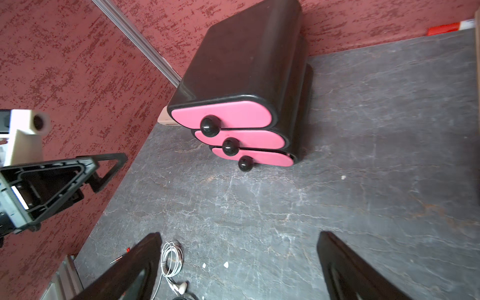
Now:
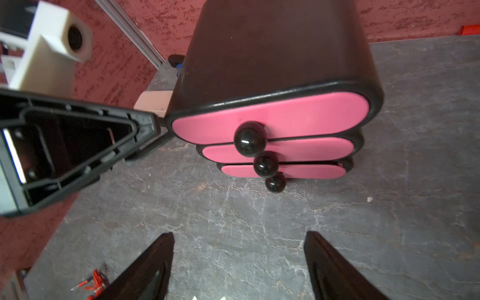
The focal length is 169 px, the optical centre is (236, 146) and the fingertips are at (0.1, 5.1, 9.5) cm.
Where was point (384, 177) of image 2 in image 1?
[356, 158]
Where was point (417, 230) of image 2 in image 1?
[380, 198]
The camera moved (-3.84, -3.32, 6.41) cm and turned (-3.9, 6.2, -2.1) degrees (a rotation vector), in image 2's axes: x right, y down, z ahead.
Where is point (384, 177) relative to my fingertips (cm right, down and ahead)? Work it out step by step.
Same point in image 1: (356, 158)
Lens distortion: small
Without the rotation = (356, 158) rotated by (3.9, -6.2, 2.1) degrees = (330, 150)
Disparity in x = 330 − 384 = -54 px
Pixels from centre = 330 − 236 = 94 px
Depth = (focal length × move right − pixels from centre × move ahead) / disparity = (169 × (-3.84) − 94 × 6.41) / (-54) = (-648.96 − 602.54) / (-54) = -1251.5 / (-54) = 23.2 cm
Right of the camera ≈ 20.4 cm
Down from the camera ≈ 3.9 cm
Offset = (right, down, depth) − fingertips = (20.4, 3.9, 23.2) − (0.1, 5.1, 9.5) = (20.3, -1.2, 13.7) cm
If I closed now, would that point be between the fingertips? no
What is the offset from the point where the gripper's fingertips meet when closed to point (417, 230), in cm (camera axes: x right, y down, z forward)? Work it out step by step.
Same point in image 1: (380, 198)
Lens distortion: small
Without the rotation = (380, 198) rotated by (3.9, -6.2, 2.1) degrees = (347, 187)
Disparity in x = 347 − 417 = -70 px
Pixels from centre = 347 − 236 = 111 px
Depth = (focal length × move right − pixels from centre × move ahead) / disparity = (169 × (-3.84) − 111 × 6.41) / (-70) = (-648.96 − 711.51) / (-70) = -1360.47 / (-70) = 19.4 cm
Right of the camera ≈ 20.9 cm
Down from the camera ≈ 9.0 cm
Offset = (right, down, depth) − fingertips = (20.9, 9.0, 19.4) − (0.1, 5.1, 9.5) = (20.8, 3.9, 9.9) cm
If I closed now, would that point be between the fingertips? no
